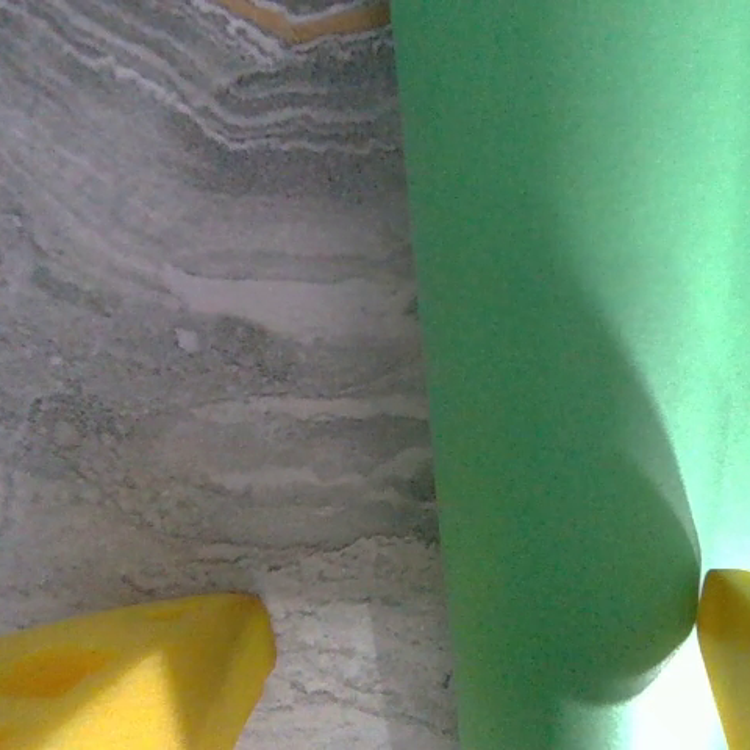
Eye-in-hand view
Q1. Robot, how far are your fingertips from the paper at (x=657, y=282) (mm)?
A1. approx. 55 mm

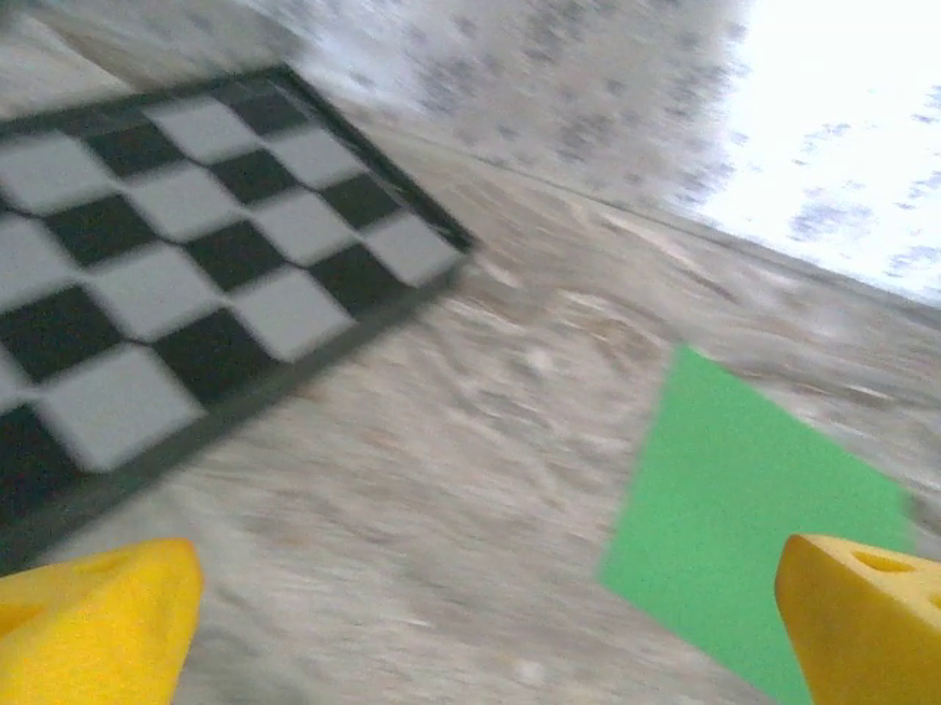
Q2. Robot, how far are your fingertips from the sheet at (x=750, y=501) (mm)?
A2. approx. 315 mm

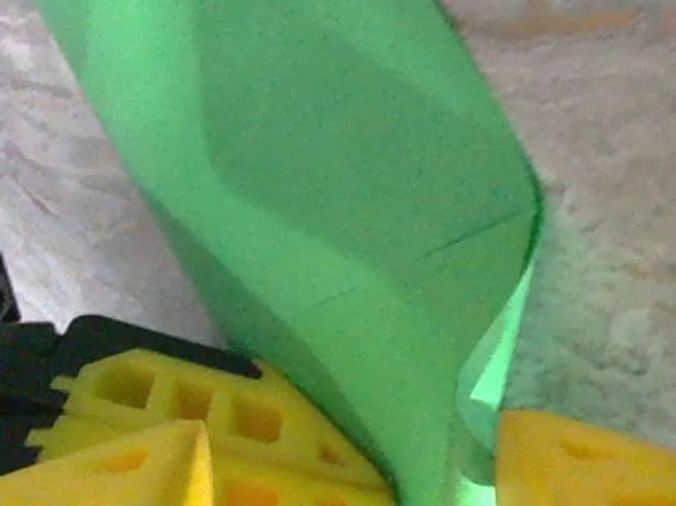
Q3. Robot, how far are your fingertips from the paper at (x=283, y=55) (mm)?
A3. approx. 67 mm

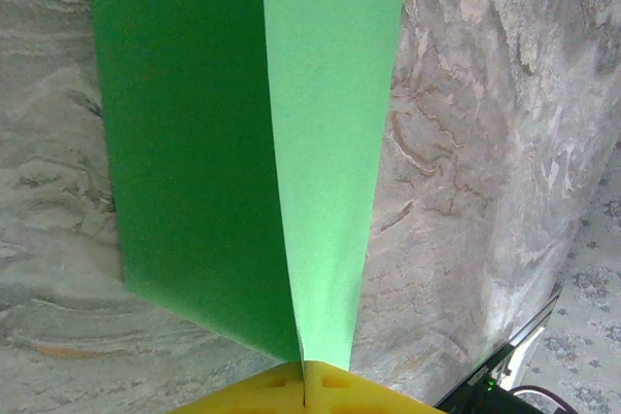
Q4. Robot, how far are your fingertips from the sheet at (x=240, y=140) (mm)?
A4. approx. 58 mm

